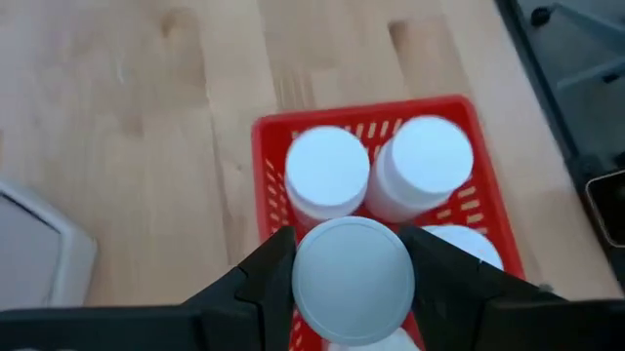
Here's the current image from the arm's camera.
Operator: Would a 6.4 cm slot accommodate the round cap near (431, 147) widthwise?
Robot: Yep.
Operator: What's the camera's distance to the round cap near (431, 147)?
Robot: 13.7 cm.
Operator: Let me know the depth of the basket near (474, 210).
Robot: 16.2 cm.
